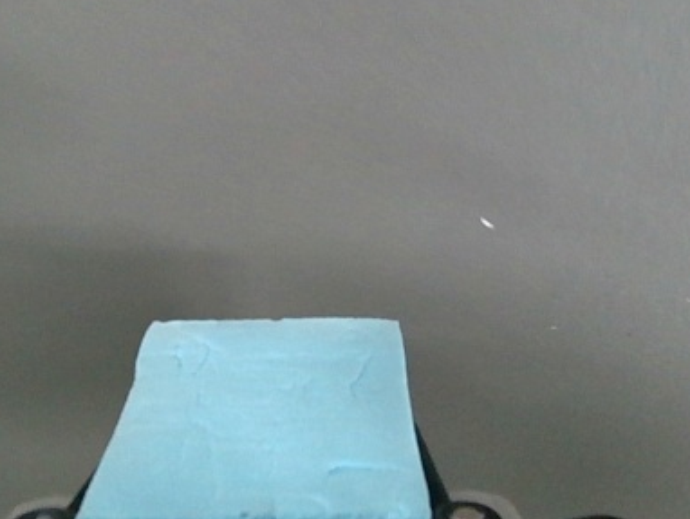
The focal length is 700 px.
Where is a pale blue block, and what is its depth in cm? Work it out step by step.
Pixel: (253, 512)
Edge pixels: (93, 483), (423, 483)
Size in pixels = 423 - 93 = 330 px
Physical size ≈ 5.8 cm
Depth = focal length * physical size / size in pixels = 700 * 5.8 / 330 = 12.3 cm
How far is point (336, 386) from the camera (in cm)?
14.3
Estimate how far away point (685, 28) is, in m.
0.24
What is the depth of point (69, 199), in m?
0.24
